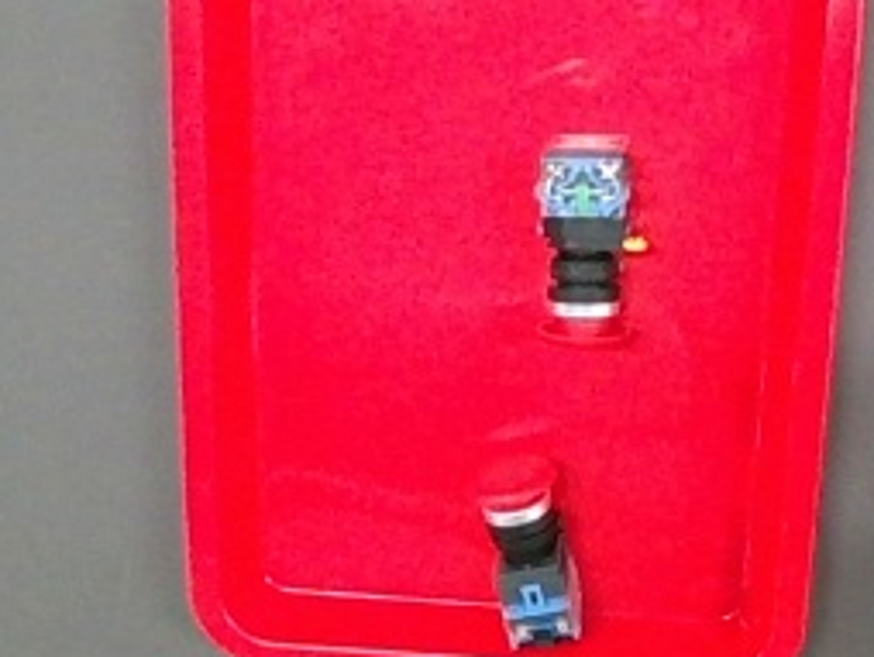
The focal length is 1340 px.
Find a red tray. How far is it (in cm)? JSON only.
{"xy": [383, 42], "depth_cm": 53.8}
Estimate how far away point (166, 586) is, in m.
0.604
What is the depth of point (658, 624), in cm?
59.1
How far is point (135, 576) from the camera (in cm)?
60.3
